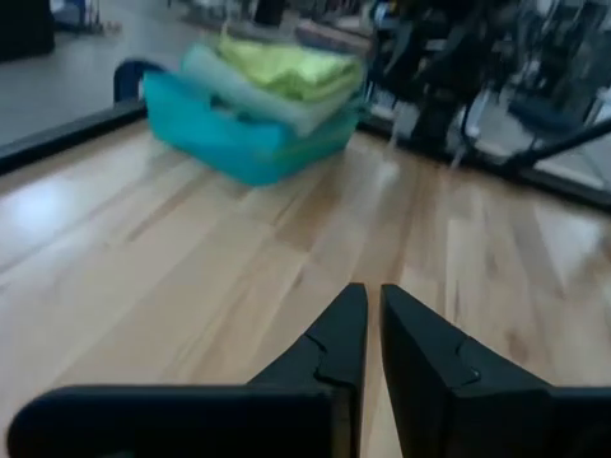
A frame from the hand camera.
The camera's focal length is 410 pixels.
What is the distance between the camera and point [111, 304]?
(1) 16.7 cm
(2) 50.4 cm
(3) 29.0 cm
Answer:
3
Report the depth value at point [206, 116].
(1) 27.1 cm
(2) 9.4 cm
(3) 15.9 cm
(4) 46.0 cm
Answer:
4
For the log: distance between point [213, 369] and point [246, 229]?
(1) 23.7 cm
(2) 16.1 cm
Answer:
2
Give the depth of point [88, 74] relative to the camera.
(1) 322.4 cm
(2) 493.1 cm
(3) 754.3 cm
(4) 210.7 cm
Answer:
1
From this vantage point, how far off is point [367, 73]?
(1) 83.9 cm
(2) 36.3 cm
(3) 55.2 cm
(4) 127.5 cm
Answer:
3
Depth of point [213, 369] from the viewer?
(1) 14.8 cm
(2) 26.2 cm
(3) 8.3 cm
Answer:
2
